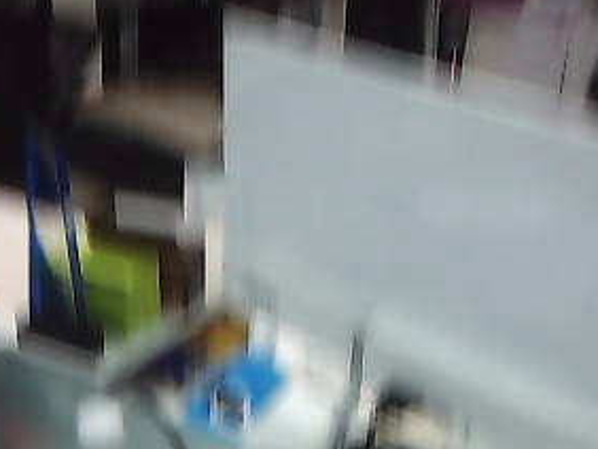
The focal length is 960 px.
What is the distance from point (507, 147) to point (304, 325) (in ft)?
1.095

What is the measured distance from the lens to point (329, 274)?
996 mm

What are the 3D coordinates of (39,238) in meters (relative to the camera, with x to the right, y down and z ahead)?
(-0.295, 0.016, 1.093)

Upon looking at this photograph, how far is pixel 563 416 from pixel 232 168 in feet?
1.449

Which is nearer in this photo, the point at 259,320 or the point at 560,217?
the point at 560,217

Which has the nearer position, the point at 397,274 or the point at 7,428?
the point at 397,274

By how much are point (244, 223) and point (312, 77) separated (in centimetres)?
20.7

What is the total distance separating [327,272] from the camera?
3.272ft

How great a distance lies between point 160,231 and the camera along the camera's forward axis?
1.181 metres

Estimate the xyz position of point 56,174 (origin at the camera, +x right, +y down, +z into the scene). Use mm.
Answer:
(-267, -55, 1063)

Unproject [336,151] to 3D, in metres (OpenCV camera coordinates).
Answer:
(0.036, -0.071, 0.947)

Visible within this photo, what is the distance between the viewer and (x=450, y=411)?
91.7cm

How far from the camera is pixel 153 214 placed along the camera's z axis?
1.214m

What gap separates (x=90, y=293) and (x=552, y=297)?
1.865ft

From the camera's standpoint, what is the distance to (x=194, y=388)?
1158 millimetres

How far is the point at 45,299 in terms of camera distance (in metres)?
1.100

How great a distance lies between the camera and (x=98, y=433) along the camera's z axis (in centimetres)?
80.0

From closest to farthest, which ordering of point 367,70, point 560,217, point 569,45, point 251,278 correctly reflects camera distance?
point 560,217, point 367,70, point 251,278, point 569,45

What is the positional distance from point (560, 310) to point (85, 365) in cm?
44.9

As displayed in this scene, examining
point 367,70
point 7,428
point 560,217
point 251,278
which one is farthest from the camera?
point 251,278

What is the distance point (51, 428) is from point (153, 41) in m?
4.253

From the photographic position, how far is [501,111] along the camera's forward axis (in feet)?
2.670

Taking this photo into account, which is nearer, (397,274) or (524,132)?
(524,132)
